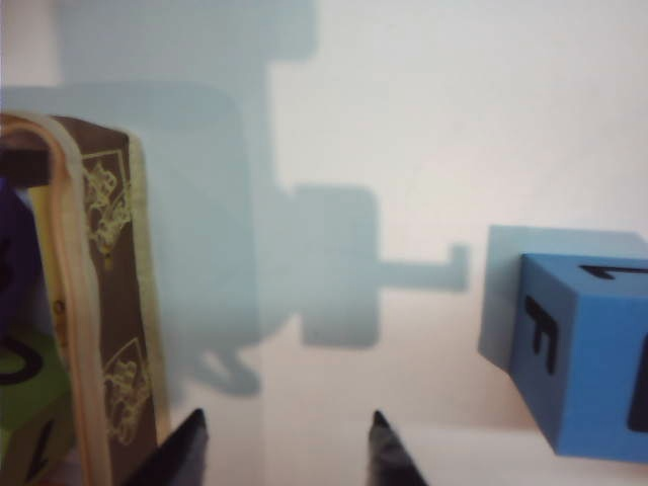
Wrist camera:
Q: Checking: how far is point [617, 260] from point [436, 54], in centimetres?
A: 9.9
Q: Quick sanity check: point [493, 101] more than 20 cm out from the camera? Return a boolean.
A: False
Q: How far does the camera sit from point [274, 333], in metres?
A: 0.192
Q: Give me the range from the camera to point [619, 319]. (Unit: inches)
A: 4.9
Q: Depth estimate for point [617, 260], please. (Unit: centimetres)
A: 16.8
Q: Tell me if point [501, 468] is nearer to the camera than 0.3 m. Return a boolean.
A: True
